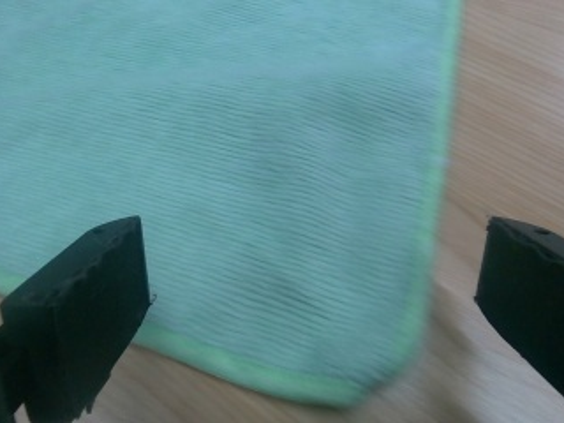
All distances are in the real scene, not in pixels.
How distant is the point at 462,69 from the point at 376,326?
4.48 inches

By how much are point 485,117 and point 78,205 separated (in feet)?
0.522

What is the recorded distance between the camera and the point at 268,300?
0.401 ft

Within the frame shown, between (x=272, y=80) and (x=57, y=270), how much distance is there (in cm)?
12.4

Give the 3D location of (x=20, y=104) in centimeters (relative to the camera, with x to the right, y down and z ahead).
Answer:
(-11.8, -4.8, 17.0)

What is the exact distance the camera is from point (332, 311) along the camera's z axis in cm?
11.9

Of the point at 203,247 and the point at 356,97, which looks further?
the point at 356,97

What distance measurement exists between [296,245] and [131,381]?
0.066m

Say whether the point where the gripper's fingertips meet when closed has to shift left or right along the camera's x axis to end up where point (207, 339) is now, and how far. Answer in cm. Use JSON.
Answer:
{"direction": "left", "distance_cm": 3.1}

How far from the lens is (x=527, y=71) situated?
0.514ft

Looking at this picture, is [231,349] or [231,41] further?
[231,41]

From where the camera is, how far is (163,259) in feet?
0.429

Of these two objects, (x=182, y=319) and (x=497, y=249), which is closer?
(x=497, y=249)

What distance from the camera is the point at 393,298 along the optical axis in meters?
0.120

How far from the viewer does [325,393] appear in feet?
0.358

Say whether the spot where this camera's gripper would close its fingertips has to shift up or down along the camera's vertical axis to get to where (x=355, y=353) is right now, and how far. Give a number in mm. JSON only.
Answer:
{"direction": "down", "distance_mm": 36}

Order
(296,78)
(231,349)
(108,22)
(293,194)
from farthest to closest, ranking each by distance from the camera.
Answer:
(108,22)
(296,78)
(293,194)
(231,349)

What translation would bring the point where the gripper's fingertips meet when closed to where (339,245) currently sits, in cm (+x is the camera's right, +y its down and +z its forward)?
(1.2, 0.5, 1.6)

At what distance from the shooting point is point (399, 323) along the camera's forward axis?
116mm

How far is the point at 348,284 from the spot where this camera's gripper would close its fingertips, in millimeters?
24

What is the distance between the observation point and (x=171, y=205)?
0.140 m

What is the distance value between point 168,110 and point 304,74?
0.060 m

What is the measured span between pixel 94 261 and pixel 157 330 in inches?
2.30

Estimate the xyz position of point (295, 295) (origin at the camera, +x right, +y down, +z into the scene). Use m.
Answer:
(0.004, 0.027, 0.122)

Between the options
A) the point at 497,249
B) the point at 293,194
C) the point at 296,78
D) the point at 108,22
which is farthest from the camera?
the point at 108,22

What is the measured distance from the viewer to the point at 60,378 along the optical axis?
60 millimetres

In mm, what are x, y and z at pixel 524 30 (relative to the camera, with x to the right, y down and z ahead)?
(106, -79, 167)
